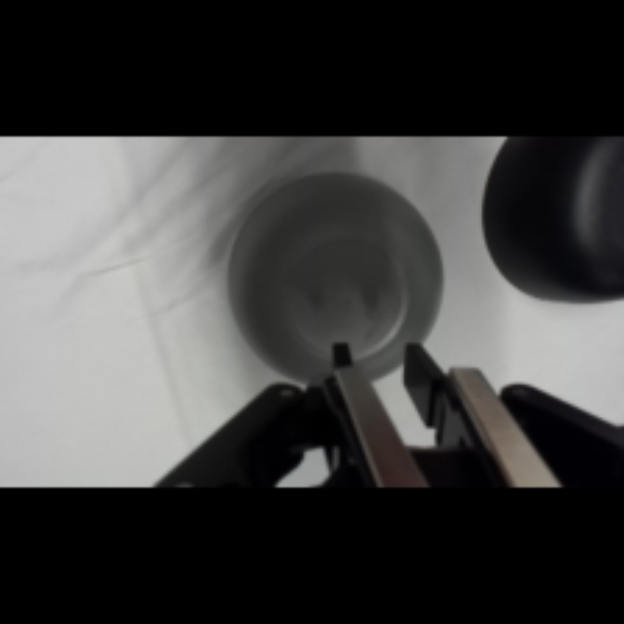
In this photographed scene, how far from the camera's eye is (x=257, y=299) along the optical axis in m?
0.23

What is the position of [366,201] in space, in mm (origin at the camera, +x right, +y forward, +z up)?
(37, 236, 80)

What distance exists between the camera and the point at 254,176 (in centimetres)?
26.0

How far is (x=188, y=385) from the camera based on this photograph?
0.30 metres

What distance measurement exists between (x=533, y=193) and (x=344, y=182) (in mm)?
141

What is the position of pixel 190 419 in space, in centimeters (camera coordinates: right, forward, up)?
(-11.1, 30.7, -9.4)

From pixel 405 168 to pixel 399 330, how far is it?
132 millimetres

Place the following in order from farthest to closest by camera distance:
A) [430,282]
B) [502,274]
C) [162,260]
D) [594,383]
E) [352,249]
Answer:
[594,383] → [502,274] → [162,260] → [430,282] → [352,249]

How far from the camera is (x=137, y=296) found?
27.5 cm

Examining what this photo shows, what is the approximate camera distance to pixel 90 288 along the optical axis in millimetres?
270

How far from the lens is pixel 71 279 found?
268 millimetres

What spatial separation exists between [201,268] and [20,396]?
0.635ft

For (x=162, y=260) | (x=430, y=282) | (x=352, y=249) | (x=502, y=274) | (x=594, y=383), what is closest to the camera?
(x=352, y=249)

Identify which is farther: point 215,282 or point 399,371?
point 399,371

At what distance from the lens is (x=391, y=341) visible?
0.23 meters

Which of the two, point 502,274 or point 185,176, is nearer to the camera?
point 185,176

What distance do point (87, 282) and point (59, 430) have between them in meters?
0.14

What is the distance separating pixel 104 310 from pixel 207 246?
0.10m

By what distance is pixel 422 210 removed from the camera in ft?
0.91

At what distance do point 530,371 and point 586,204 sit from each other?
160 mm

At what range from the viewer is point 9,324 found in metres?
0.27

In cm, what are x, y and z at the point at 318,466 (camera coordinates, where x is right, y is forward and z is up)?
(0.5, 32.2, -14.4)

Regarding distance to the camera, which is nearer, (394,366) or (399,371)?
(394,366)
